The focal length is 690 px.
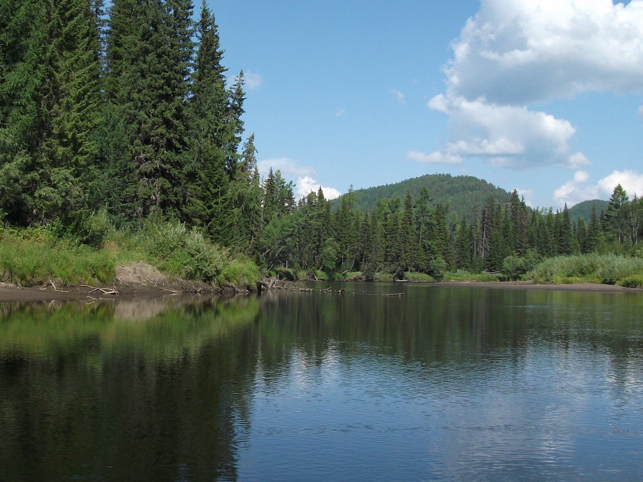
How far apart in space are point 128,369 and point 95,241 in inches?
1164

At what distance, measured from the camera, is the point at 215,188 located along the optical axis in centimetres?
5730

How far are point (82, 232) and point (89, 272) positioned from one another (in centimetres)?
435

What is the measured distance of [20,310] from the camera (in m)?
29.3

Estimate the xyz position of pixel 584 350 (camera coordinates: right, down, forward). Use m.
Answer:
(9.43, 3.94, 26.73)

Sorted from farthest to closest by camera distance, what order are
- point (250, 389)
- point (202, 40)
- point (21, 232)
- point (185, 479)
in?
point (202, 40)
point (21, 232)
point (250, 389)
point (185, 479)

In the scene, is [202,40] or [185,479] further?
[202,40]

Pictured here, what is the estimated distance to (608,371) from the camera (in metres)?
22.0

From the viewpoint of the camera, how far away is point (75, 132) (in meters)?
43.2

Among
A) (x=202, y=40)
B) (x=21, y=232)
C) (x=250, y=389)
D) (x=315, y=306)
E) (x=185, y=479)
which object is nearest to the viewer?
(x=185, y=479)

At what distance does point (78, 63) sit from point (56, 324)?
25589 millimetres

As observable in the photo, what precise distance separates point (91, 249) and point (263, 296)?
17.3 metres

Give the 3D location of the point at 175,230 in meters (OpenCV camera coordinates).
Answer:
(-10.48, -0.74, 48.99)

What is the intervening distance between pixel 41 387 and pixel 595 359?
59.4 feet

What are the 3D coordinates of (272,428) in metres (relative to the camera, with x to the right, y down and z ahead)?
(-0.95, 3.53, 13.34)

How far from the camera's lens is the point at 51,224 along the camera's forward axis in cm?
4197

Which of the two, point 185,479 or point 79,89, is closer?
point 185,479

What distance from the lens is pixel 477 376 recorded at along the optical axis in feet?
66.5

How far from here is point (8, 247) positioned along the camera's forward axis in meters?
36.8

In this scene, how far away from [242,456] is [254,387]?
5.68 meters

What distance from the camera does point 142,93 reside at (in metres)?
53.4

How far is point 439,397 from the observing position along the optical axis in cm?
1710

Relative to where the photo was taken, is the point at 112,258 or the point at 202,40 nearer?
the point at 112,258
